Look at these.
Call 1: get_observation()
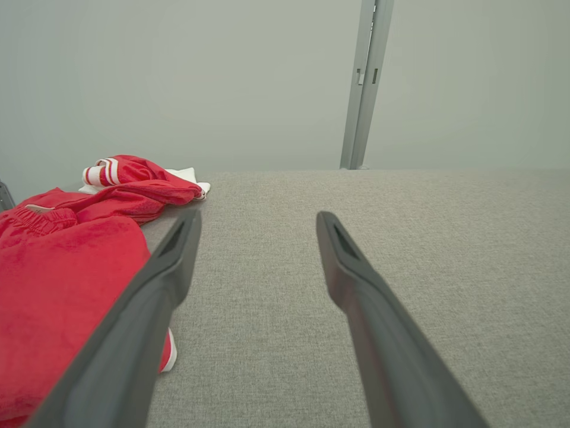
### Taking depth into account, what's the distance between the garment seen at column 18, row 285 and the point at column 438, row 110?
88.4 cm.

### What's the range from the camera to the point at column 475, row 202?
40.9 cm.

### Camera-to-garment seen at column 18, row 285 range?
19.1 cm.

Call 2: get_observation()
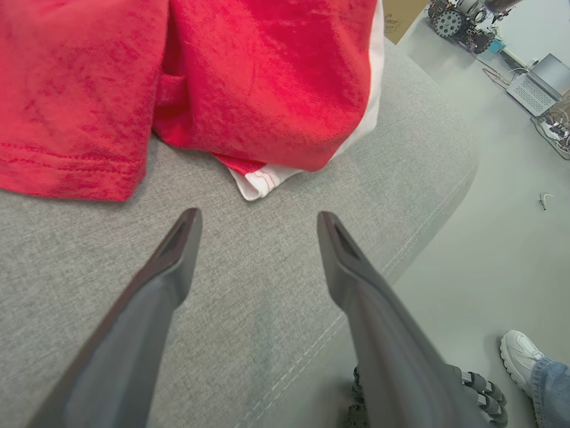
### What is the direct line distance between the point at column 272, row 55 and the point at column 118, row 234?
11.2 cm.

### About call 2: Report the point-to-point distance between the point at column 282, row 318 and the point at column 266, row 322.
1.1 cm.

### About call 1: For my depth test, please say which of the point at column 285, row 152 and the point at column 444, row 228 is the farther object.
The point at column 285, row 152.

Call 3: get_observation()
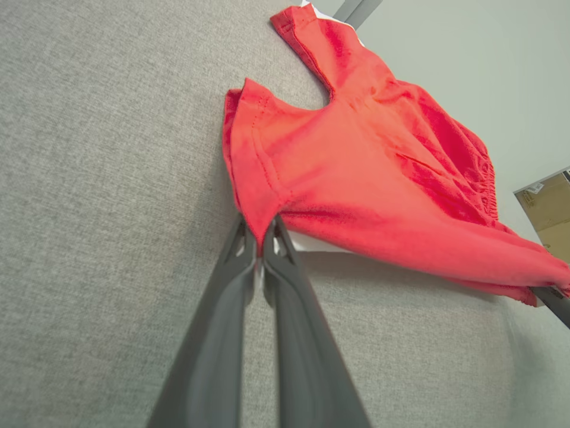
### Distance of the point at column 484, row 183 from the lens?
32.5 cm.

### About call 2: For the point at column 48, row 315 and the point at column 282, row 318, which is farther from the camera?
The point at column 282, row 318.

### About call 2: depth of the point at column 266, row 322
15.2 cm.

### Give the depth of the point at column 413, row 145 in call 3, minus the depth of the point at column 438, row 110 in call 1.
-48.6 cm.

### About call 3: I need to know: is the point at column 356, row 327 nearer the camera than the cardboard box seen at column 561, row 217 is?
Yes.

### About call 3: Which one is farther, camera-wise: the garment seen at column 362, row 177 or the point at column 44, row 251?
The garment seen at column 362, row 177.

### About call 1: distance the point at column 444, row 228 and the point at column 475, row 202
9.8 cm.

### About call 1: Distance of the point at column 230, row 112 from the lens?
68.4 cm.

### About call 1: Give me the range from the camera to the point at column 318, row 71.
67.1 cm.

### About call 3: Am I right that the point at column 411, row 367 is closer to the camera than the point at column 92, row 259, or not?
No.

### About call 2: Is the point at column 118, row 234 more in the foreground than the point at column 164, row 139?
Yes.

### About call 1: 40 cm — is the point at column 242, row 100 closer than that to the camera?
No.

